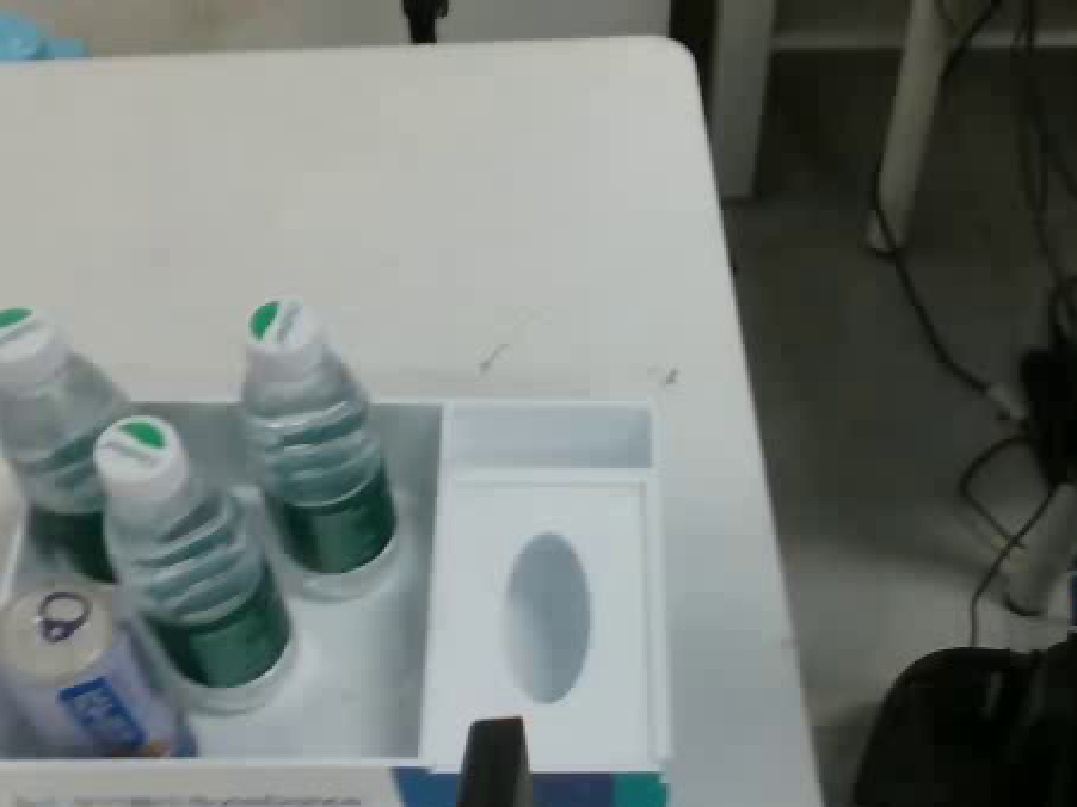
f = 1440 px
the slim metal can overall length (m) ... 0.084
width (the slim metal can) (m) ... 0.055
estimated width of the white-and-green cap at pixel (139, 454) (m) ... 0.031
